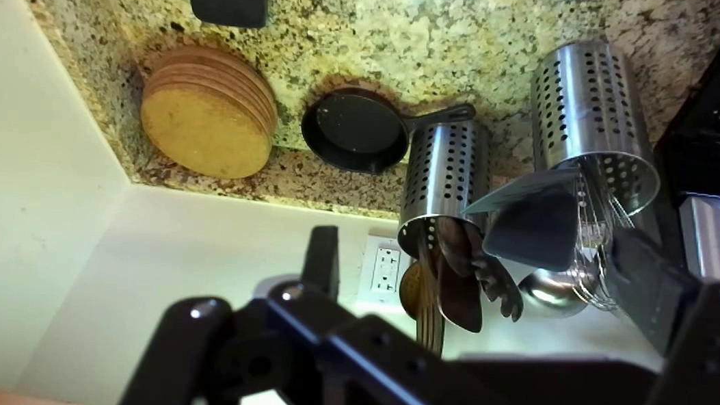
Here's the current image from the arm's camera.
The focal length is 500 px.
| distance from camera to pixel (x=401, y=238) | 648 millimeters |
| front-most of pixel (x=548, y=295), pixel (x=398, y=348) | pixel (x=398, y=348) |
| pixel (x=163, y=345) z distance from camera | 97 millimeters |
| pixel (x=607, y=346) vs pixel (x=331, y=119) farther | pixel (x=331, y=119) |
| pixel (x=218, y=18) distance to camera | 613 millimeters |
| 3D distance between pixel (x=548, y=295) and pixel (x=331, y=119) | 386 millimeters |
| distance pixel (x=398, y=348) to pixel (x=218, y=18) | 606 millimeters |
